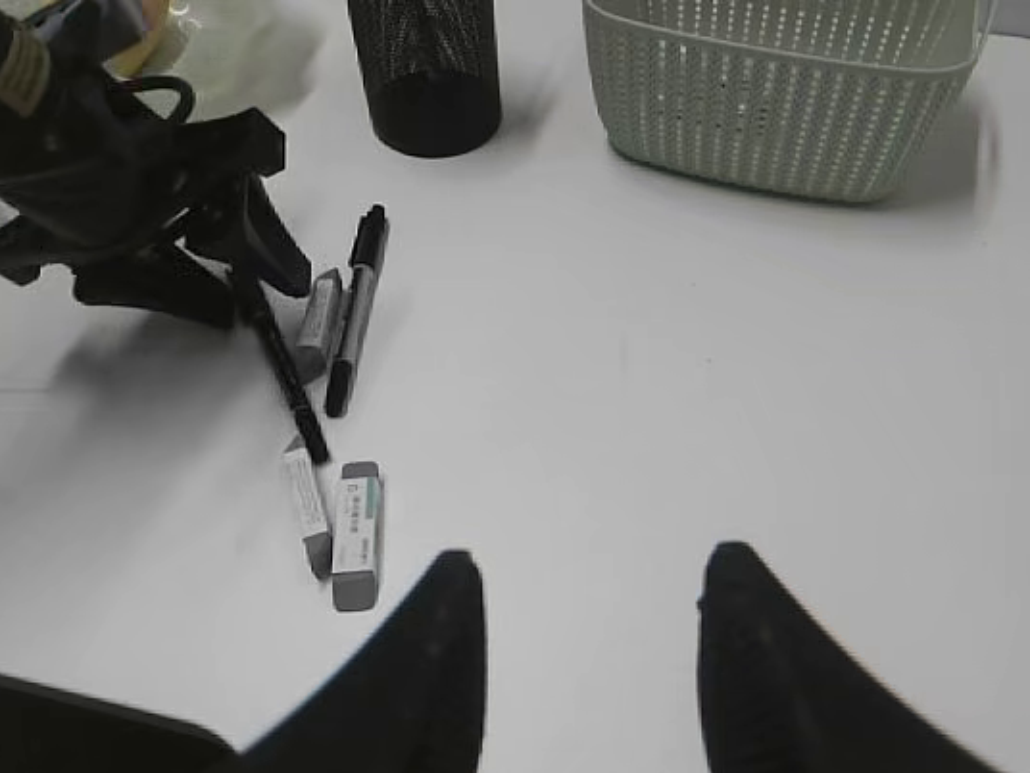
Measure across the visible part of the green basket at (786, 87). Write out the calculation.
True size ≈ 17.7 cm
Opposite edges: (596, 101), (956, 101)
Size in pixels = 956 - 596 = 360 px
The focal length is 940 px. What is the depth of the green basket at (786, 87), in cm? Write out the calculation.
Distance from the camera = focal length × true size / size in pixels = 940 × 17.7 / 360 = 46.2 cm
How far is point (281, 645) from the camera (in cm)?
34.1
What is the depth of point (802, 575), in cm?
36.1
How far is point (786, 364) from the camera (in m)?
0.427
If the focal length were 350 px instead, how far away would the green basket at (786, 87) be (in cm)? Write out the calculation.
Distance from the camera = focal length × true size / size in pixels = 350 × 17.7 / 360 = 17.2 cm
